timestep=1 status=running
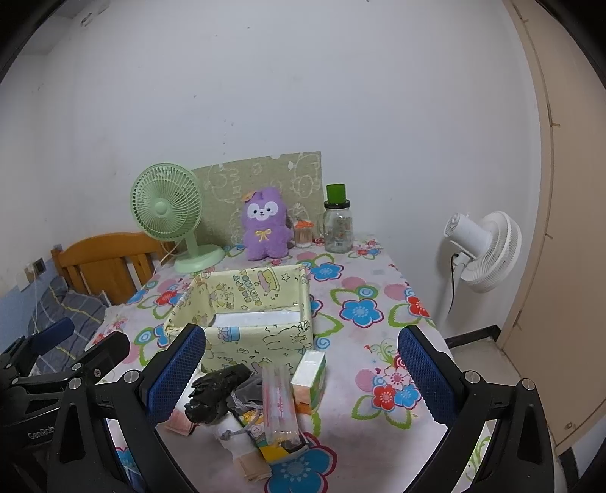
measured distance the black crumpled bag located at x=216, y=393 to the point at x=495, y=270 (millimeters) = 741
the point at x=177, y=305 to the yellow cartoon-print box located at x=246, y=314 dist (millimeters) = 140
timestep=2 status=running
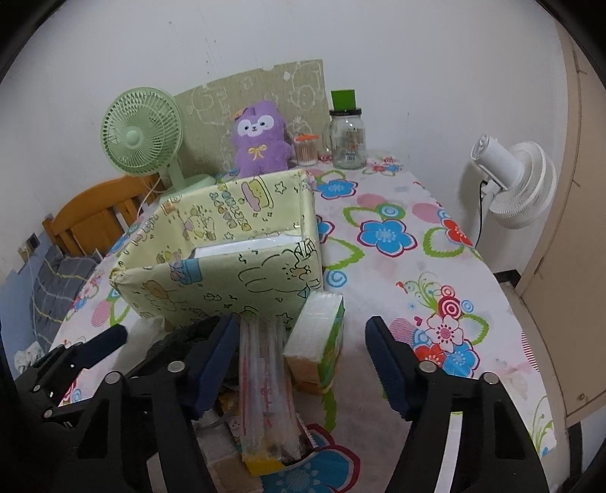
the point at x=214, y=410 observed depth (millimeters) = 149
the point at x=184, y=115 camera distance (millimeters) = 521
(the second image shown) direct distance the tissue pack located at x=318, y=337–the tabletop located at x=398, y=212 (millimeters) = 280
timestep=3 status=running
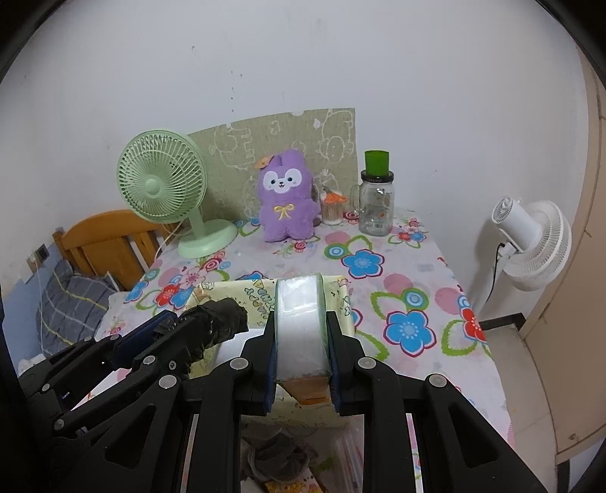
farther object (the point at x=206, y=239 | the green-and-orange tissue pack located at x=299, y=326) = point at x=206, y=239
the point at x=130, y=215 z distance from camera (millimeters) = 647
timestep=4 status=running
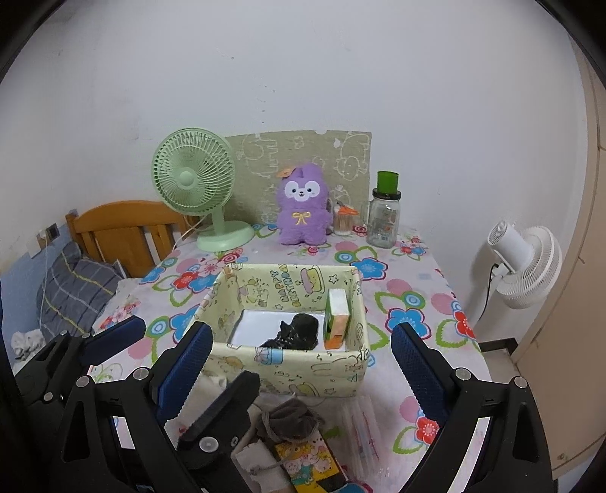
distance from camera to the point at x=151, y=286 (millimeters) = 462
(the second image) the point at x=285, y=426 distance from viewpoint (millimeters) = 110
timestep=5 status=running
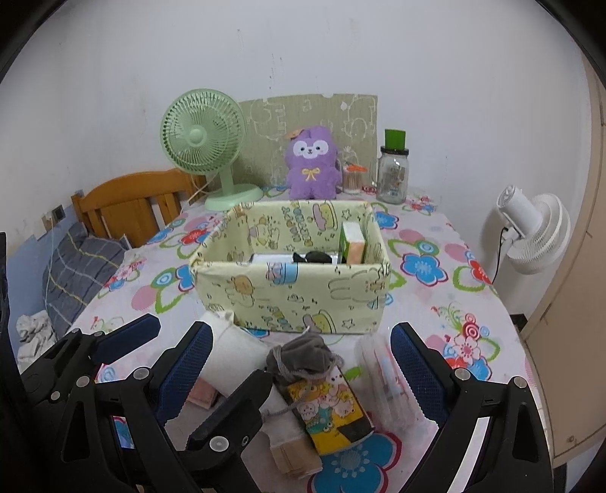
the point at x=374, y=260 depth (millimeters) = 232
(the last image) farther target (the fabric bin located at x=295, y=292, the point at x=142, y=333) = fabric bin located at x=295, y=292
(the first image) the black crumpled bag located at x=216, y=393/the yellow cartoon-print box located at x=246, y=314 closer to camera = black crumpled bag
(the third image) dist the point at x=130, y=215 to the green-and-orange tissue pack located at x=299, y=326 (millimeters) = 833
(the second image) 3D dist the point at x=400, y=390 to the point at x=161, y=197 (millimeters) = 676
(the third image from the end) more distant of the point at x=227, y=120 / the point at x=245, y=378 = point at x=227, y=120
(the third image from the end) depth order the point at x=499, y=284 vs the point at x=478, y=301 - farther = point at x=499, y=284
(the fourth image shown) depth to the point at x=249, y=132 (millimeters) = 594
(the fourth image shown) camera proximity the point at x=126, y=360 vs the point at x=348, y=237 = point at x=126, y=360
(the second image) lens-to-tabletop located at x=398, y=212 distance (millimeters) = 340
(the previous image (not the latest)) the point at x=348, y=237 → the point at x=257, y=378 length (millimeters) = 552
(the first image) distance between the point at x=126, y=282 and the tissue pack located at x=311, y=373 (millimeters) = 1007
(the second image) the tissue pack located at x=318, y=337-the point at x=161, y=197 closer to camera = tissue pack located at x=318, y=337
